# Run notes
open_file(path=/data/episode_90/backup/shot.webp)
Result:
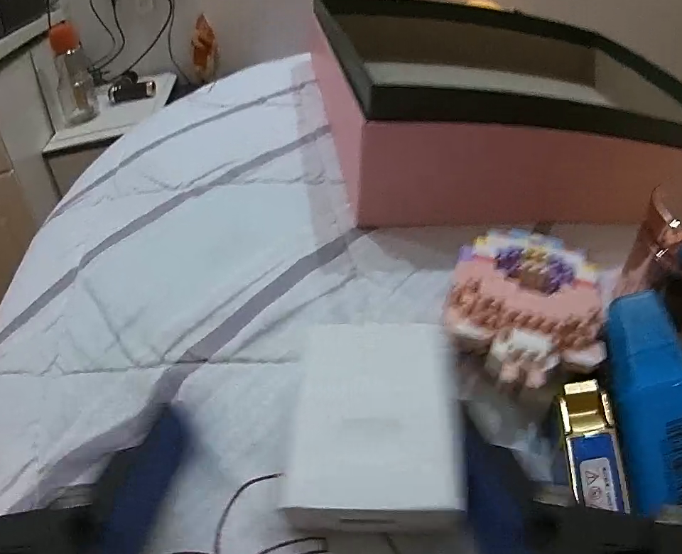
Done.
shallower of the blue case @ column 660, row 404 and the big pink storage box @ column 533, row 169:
The blue case.
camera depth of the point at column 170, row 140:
22.4 cm.
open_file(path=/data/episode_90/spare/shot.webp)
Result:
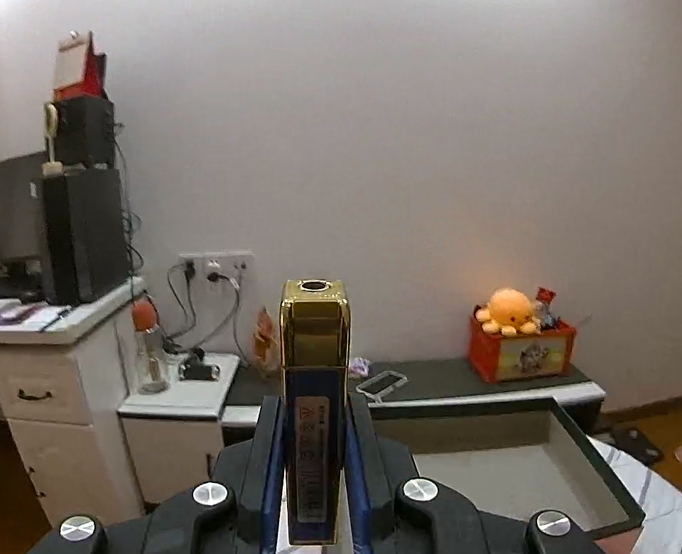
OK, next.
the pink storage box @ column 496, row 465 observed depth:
44.5 cm.
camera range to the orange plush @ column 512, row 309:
127.2 cm.
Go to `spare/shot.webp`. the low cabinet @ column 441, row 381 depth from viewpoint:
132.4 cm.
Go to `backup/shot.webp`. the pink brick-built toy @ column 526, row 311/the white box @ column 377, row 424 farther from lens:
The pink brick-built toy.
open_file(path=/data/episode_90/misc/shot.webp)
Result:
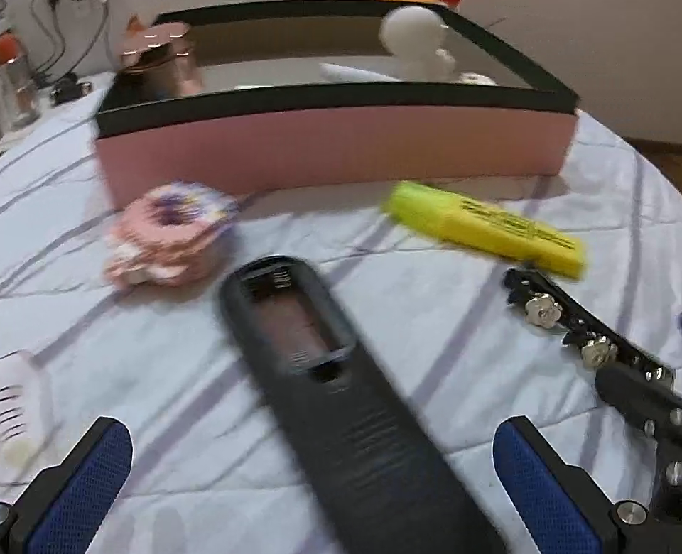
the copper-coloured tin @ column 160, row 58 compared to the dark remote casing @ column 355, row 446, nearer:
The dark remote casing.
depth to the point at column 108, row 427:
9.3 cm.
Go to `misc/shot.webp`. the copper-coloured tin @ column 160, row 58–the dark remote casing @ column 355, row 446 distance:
23.1 cm.
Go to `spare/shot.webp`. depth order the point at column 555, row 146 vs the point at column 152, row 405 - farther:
The point at column 555, row 146.
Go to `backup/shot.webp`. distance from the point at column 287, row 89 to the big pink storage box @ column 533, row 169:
18.6 cm.
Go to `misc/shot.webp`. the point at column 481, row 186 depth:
24.4 cm.
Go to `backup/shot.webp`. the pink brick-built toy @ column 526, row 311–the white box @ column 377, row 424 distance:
5.6 cm.
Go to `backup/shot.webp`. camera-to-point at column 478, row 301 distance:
12.2 cm.
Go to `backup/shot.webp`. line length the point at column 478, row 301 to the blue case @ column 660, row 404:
6.1 cm.
